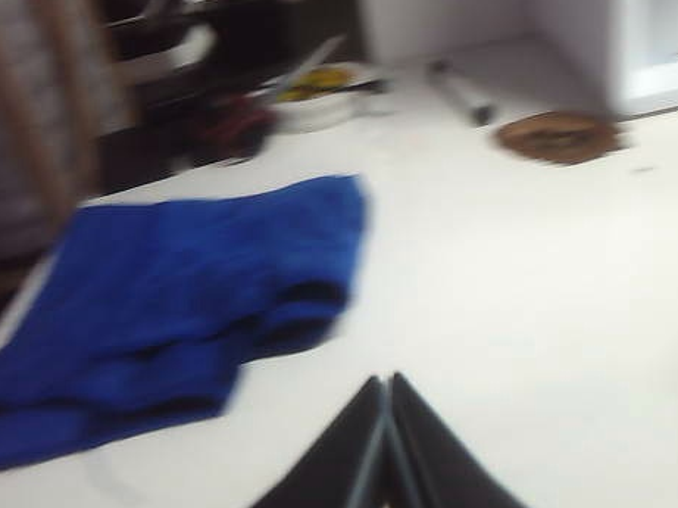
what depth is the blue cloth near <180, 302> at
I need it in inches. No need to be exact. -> 15
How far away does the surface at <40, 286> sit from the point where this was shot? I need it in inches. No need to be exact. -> 19
